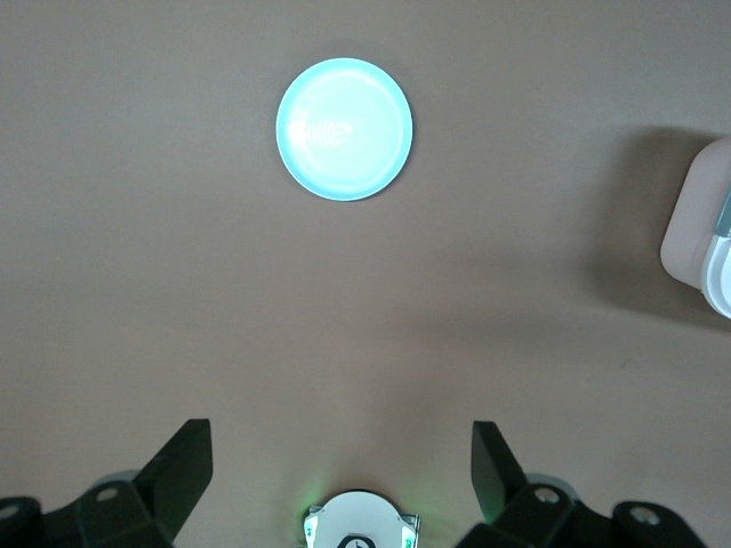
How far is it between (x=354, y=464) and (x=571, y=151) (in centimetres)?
58.0

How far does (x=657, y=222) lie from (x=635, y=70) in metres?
0.206

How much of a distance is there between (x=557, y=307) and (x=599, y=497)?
13.24 inches

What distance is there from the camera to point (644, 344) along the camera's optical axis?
2.153 ft

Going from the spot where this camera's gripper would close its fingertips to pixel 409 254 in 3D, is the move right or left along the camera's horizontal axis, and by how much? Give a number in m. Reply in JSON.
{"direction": "right", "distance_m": 0.069}

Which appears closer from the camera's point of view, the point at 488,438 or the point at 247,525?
the point at 488,438

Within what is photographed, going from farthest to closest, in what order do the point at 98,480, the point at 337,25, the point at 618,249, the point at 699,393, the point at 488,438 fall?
the point at 98,480
the point at 699,393
the point at 618,249
the point at 337,25
the point at 488,438

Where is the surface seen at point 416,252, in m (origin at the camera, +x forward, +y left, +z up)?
(0.644, -0.068, 0.038)

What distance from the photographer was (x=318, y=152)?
61.2 cm

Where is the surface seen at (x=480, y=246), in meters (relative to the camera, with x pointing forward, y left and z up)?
(0.637, -0.160, 0.047)

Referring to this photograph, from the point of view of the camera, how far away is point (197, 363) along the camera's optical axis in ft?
2.300

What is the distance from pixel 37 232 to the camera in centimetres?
66.6

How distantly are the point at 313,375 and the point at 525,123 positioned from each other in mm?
479

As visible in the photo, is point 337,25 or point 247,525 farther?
point 247,525

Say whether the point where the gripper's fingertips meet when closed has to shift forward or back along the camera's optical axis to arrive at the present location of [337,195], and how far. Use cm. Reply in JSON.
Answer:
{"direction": "forward", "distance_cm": 45.5}

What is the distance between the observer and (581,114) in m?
0.591

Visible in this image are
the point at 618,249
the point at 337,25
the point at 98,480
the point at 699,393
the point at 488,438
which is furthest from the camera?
the point at 98,480

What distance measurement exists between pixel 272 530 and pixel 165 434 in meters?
0.250

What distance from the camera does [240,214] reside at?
644 mm

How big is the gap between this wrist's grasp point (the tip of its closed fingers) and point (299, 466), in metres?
0.630

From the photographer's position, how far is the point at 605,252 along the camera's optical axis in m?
0.630

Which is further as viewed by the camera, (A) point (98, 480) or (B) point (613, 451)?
(A) point (98, 480)

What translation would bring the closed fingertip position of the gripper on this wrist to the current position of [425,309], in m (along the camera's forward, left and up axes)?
(0.498, -0.094, 0.016)

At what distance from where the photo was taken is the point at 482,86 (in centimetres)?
58.9

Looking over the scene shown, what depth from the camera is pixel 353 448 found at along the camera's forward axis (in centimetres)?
72.0

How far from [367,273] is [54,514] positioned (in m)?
0.558

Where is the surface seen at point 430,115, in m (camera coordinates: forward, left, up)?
(0.602, -0.083, 0.222)
